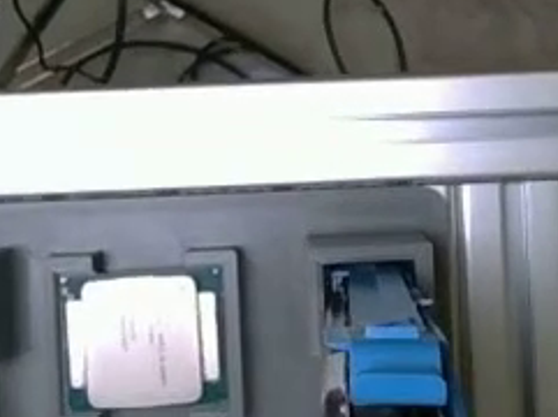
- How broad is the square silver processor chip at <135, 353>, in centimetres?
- 4.3 cm
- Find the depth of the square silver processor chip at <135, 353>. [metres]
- 0.294 m
